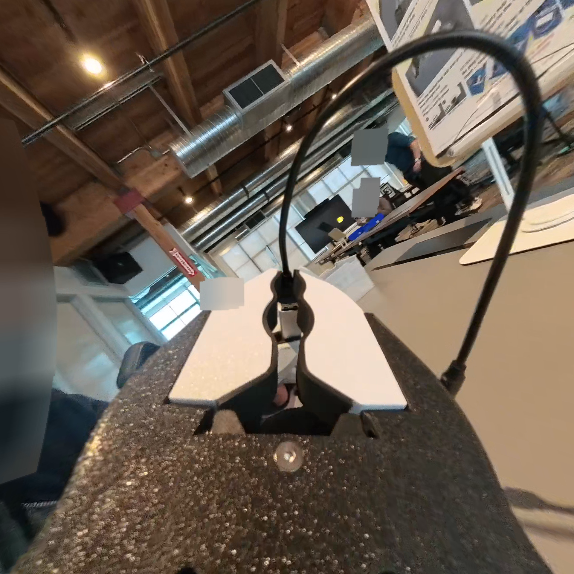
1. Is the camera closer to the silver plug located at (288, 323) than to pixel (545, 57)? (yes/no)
Yes.
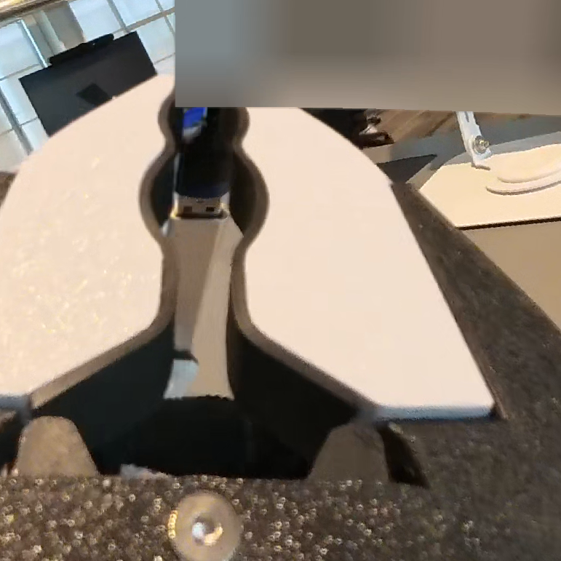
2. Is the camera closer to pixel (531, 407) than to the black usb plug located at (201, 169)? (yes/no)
Yes.
